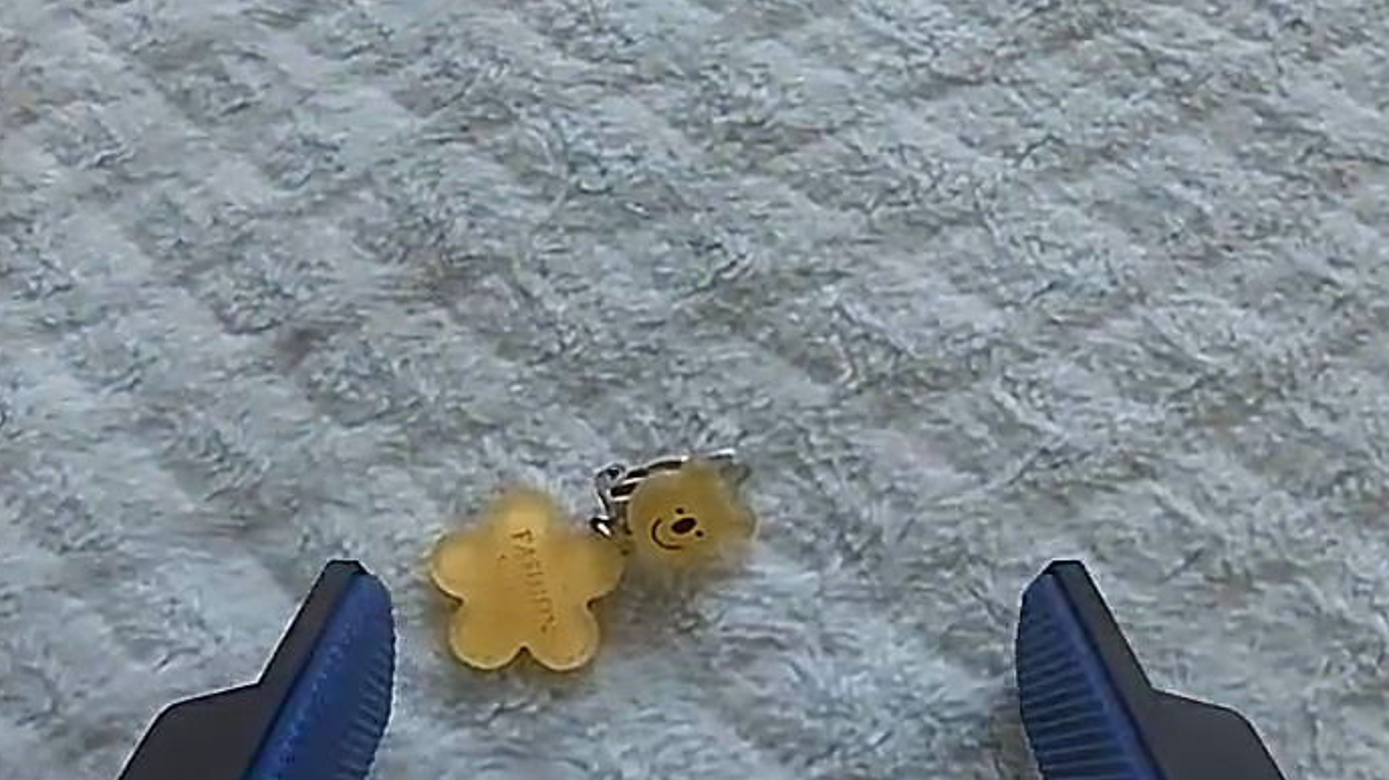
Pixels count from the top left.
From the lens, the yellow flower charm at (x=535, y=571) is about 5.2 in away.
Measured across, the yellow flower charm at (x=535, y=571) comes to 0.8 in.
